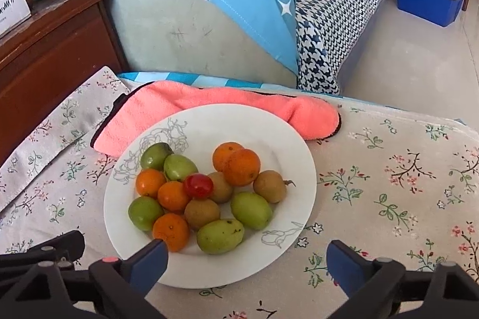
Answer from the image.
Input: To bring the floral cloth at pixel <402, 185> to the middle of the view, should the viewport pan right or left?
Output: right
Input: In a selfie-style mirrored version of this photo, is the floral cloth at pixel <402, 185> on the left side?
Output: yes
